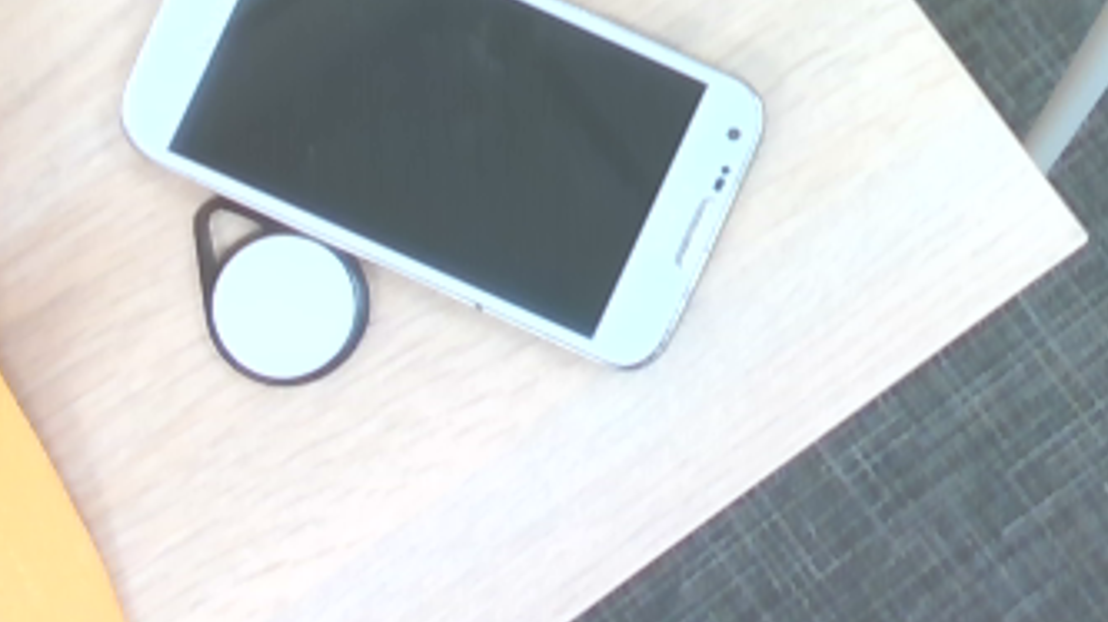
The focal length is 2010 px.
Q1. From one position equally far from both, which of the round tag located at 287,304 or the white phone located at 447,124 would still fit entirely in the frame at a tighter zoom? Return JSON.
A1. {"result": "the round tag"}

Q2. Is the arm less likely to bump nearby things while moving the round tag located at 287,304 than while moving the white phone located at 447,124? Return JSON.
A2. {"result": "yes"}

